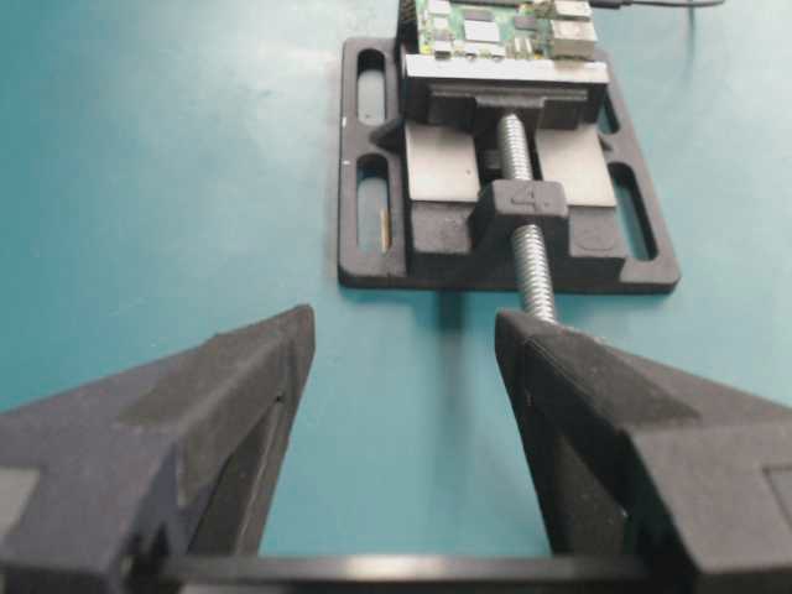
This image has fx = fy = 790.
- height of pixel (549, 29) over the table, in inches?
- 2.5 in
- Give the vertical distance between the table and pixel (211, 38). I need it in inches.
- 0.0 in
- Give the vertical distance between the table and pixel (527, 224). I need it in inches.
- 1.8 in
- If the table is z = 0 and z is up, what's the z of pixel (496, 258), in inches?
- 0.9 in
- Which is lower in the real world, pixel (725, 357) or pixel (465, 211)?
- pixel (725, 357)
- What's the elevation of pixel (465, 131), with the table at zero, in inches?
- 1.1 in
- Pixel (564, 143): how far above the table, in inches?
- 1.1 in
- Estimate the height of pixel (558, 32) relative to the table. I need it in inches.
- 2.6 in
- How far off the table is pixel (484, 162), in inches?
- 0.6 in
